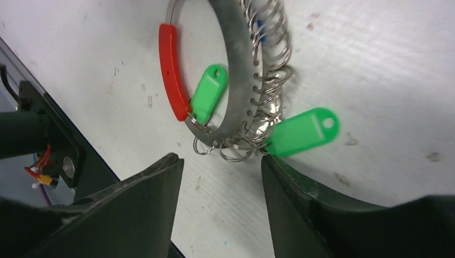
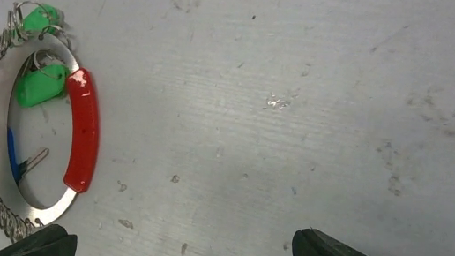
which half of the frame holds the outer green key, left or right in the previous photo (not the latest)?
Right
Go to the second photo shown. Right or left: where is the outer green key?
Left
